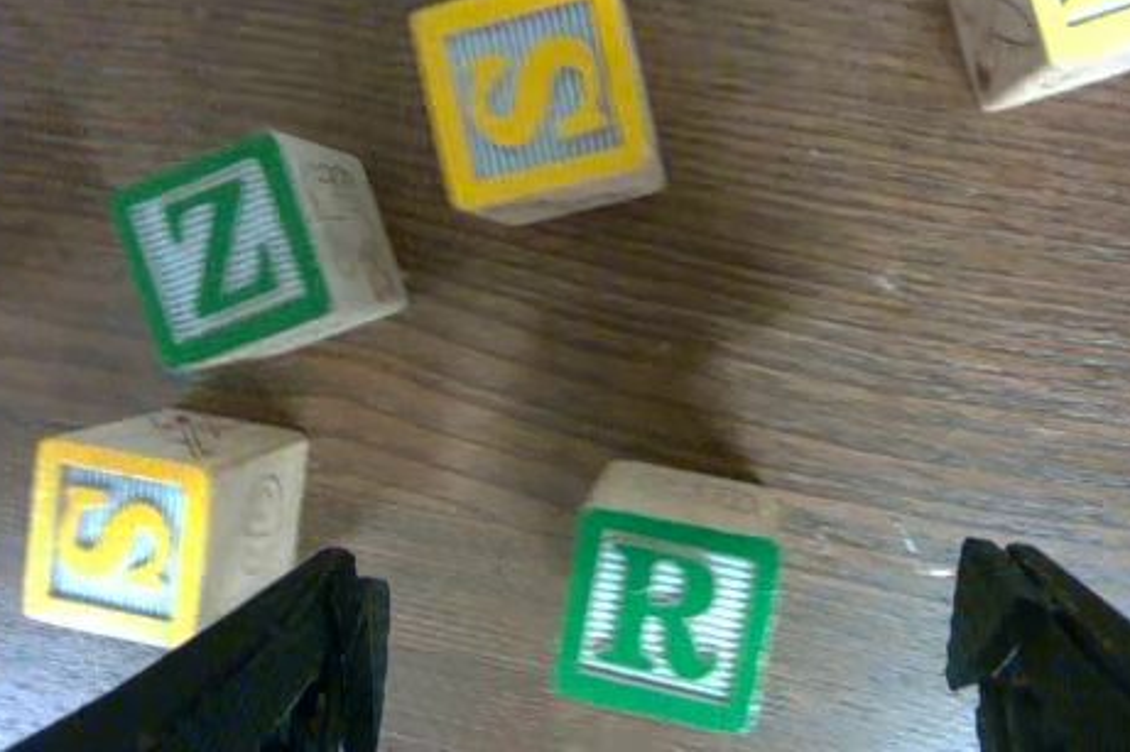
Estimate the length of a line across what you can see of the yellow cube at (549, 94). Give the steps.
True size ≈ 3.2 cm
Endpoints: (433, 122), (640, 73)
Size in the image = sqrt((640 - 433)^2 + (122 - 73)^2) = 213 px
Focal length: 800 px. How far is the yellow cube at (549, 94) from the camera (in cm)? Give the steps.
Depth = focal length * true size / size in the image = 800 * 3.2 / 213 = 12.0 cm
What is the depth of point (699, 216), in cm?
15.2
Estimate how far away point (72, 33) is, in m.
0.165
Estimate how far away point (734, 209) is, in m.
0.151
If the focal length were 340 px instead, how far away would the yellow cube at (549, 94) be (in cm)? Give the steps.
Depth = focal length * true size / size in the image = 340 * 3.2 / 213 = 5.1 cm
